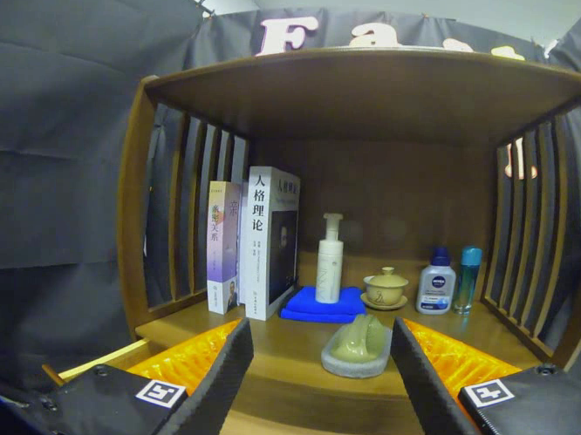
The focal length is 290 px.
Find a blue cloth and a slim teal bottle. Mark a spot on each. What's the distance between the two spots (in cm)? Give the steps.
Blue cloth: pixel (304, 309), depth ≈ 43.0 cm
Slim teal bottle: pixel (470, 257), depth ≈ 44.3 cm
Offset in the image plane ≈ 29.6 cm
Depth offset = 44.3 - 43.0 = 1.3 cm
Straight-line distance = sqrt(offset in the image plane^2 + depth offset^2) = sqrt(29.6^2 + 1.3^2) = 29.6 cm
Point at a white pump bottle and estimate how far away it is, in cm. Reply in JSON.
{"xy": [331, 248], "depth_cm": 48.6}
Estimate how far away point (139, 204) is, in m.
0.316
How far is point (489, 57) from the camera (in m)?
0.215
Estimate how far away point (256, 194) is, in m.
0.413
